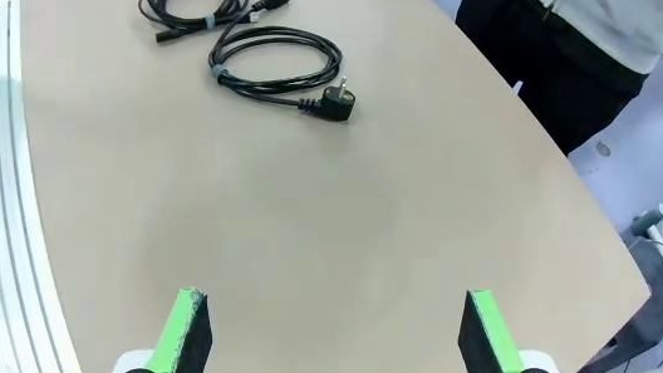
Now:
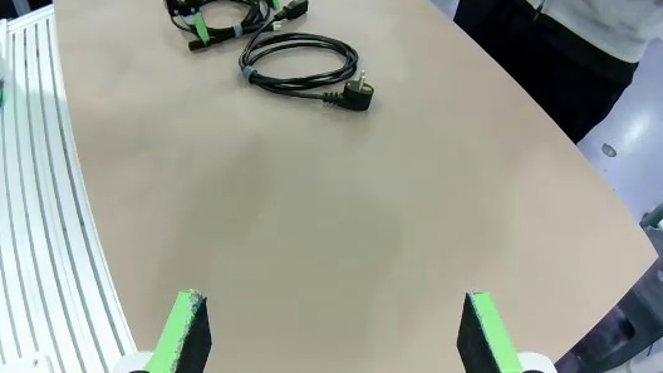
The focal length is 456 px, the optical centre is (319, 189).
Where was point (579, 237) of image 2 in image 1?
[570, 273]
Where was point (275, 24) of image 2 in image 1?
[252, 15]
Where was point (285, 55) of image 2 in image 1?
[260, 53]
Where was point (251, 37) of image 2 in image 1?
[225, 29]
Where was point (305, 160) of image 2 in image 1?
[275, 176]
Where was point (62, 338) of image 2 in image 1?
[21, 347]
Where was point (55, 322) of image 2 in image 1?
[15, 330]
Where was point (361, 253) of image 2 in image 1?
[329, 286]
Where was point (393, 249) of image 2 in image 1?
[366, 283]
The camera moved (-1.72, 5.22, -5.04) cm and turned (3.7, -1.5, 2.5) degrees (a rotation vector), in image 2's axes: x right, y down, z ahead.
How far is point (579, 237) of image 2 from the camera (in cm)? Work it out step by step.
Same point in image 1: (570, 273)
Lens distortion: too large to triangulate
Depth ~ 48.9 cm
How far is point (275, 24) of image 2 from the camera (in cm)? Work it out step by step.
Same point in image 1: (252, 15)
Lens distortion: too large to triangulate
Depth ~ 64.9 cm
